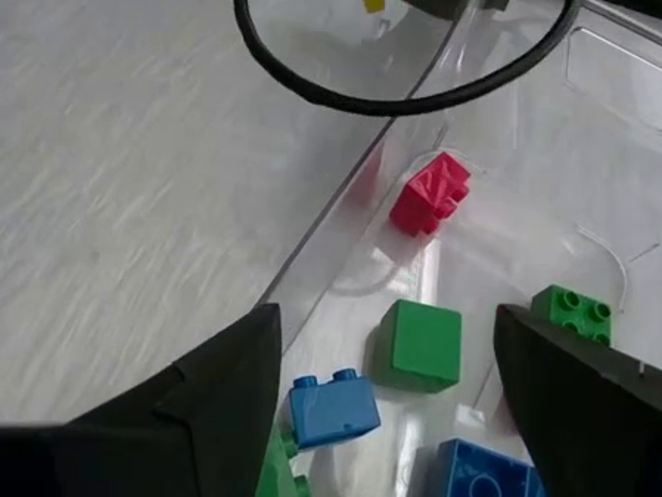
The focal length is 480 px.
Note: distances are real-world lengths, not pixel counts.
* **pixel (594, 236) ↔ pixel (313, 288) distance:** 17.5 centimeters.
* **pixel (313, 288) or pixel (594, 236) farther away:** Pixel (594, 236).
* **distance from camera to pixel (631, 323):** 25.7 centimeters.
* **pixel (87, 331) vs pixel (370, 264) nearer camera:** Pixel (87, 331).
